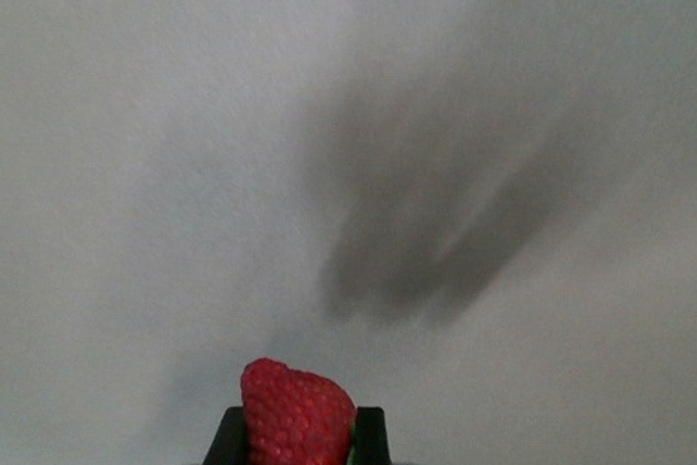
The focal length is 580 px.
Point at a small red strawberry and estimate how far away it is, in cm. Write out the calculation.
Pixel: (298, 412)
Edges: (247, 435), (352, 425)
Span in pixels = sqrt((352 - 247)^2 + (435 - 425)^2) = 105 px
Actual span ≈ 2.6 cm
Distance = focal length * actual span / span in pixels = 580 * 2.6 / 105 = 14.4 cm
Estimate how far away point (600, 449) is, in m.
0.210
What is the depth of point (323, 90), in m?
0.168
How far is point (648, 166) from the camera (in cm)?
16.6
